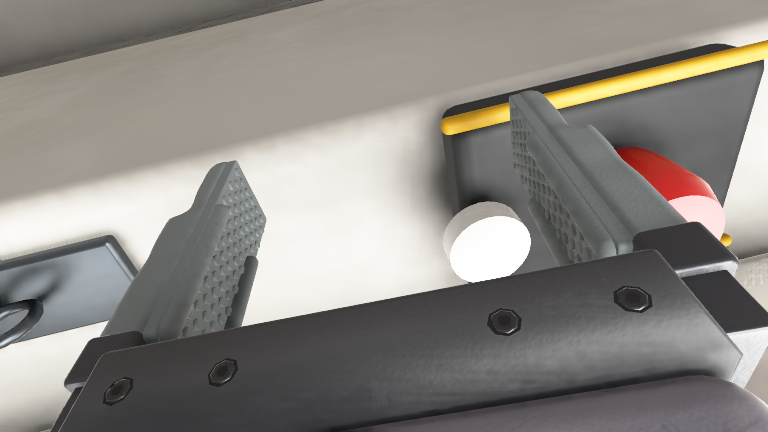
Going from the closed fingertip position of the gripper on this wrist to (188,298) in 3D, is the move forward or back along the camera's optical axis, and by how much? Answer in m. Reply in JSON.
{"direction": "back", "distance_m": 0.053}

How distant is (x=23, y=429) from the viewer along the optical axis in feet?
0.923

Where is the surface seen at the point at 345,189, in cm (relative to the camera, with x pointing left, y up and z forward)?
(2.0, 1.4, 21.9)

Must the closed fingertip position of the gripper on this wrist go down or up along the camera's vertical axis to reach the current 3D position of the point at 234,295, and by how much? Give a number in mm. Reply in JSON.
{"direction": "down", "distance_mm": 43}

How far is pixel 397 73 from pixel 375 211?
0.295 ft

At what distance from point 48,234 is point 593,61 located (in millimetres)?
284

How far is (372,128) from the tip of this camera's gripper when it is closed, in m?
0.060

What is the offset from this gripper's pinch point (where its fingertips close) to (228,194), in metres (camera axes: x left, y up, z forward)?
(0.048, -0.012, -0.015)

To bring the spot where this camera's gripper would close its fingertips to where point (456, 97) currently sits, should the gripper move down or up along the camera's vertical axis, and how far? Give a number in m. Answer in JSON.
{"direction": "up", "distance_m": 0.039}

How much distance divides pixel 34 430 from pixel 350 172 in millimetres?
282

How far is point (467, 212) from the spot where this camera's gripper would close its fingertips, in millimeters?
51

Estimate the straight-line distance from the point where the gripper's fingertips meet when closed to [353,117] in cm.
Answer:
6.7

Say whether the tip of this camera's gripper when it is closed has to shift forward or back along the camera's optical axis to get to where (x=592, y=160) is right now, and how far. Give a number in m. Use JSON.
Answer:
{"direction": "back", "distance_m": 0.052}

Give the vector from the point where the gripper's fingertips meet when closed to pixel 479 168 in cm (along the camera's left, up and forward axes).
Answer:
(-4.4, 0.2, 3.3)

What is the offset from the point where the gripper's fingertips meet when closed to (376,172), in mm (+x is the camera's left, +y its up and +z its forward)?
(1, 3, 63)

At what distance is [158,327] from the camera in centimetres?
9.2

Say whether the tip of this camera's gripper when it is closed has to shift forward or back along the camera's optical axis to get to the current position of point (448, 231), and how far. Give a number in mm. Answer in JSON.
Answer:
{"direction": "forward", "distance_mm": 33}

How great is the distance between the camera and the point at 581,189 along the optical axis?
3.72 inches

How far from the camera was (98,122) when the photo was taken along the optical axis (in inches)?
11.90

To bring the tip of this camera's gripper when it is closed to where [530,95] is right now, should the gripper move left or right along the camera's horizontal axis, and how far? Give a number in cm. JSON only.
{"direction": "right", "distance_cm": 4.9}
